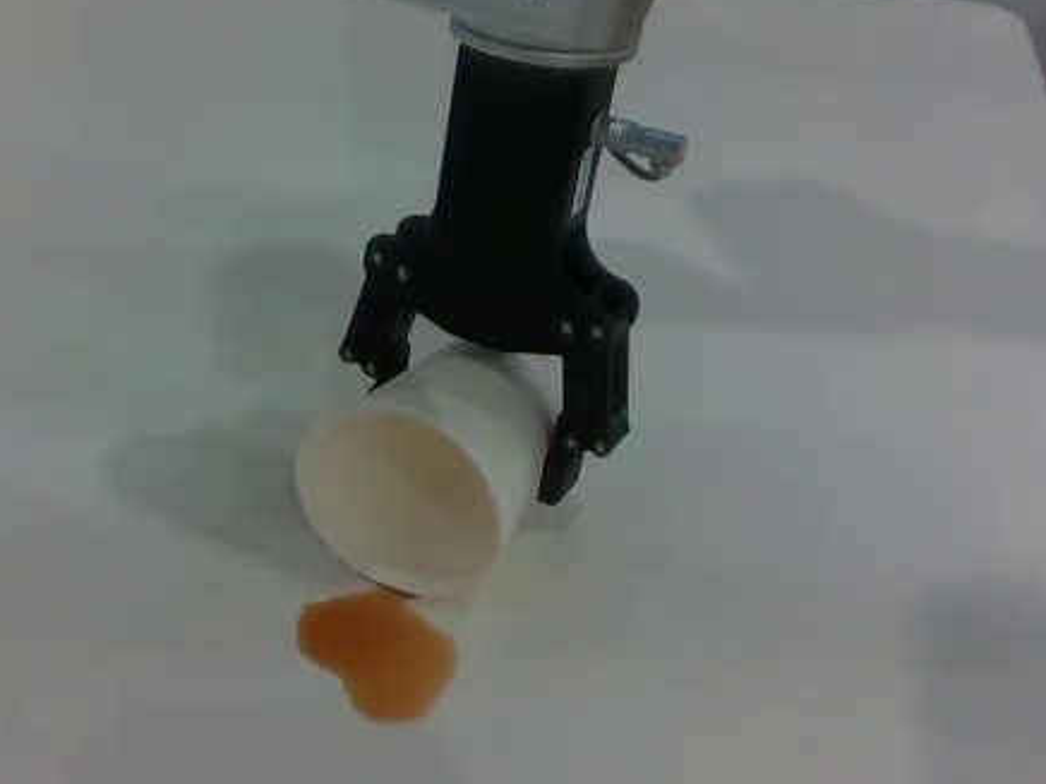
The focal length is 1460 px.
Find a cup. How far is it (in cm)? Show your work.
Pixel: (411, 487)
Edges: (326, 545), (548, 421)
Span in pixels = √((548 - 326)² + (545 - 421)²) = 254 px
Physical span ≈ 8.4 cm
Depth = focal length · physical span / span in pixels = 1460 · 8.4 / 254 = 48.3 cm
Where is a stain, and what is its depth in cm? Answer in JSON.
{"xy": [382, 658], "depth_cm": 46.3}
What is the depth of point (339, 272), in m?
0.64
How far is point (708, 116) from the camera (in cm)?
76.3
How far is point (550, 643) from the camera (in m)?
0.47
